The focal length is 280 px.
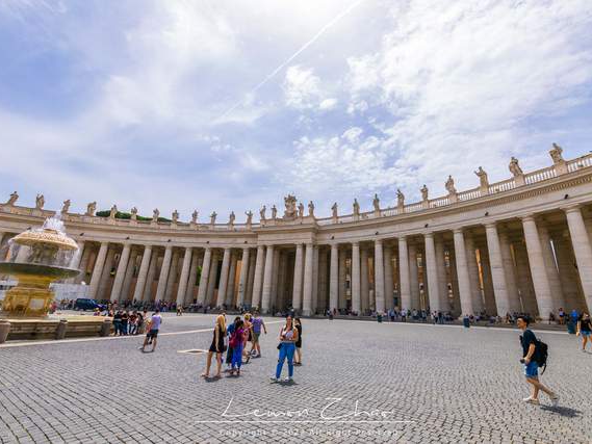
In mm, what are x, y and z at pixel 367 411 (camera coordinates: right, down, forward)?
(1313, 3449, 5036)

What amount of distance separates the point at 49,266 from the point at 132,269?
3424 centimetres

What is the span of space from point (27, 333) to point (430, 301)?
95.7 ft

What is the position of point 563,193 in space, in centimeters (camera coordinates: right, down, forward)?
(2109, -219, 2106)

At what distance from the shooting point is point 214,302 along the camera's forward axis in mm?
46476

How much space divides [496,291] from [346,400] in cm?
2458

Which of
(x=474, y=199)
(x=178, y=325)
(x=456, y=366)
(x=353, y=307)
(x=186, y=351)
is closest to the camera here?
(x=456, y=366)

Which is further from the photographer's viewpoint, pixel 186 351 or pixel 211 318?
pixel 211 318

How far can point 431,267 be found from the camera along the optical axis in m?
28.4

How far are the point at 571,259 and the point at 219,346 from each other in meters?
33.9

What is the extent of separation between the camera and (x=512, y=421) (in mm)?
4486

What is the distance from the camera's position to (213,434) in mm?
4185

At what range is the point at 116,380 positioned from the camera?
6784 mm

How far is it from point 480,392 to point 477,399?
61 cm

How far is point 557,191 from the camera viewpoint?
21.4 m

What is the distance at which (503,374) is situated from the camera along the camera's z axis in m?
7.44

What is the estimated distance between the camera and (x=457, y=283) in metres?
31.3

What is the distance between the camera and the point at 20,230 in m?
38.6

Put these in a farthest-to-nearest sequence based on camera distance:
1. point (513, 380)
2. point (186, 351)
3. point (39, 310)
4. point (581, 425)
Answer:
point (39, 310), point (186, 351), point (513, 380), point (581, 425)

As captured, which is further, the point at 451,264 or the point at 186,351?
the point at 451,264

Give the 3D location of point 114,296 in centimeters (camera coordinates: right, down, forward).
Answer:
(-2481, 1036, 3995)

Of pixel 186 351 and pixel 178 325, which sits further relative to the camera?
pixel 178 325

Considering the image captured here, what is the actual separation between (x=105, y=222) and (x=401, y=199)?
4167cm
